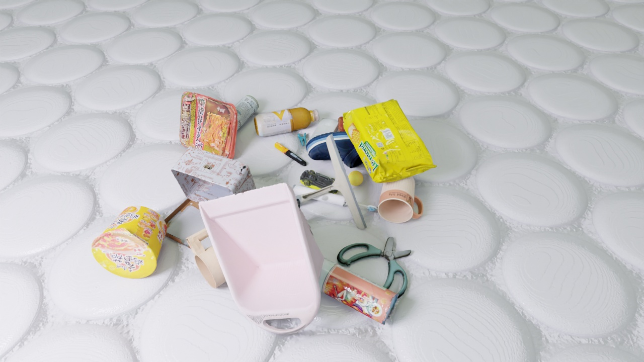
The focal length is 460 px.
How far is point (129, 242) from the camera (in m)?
0.958
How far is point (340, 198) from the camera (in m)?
1.148
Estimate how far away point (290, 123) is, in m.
1.325
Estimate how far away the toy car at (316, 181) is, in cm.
119.7
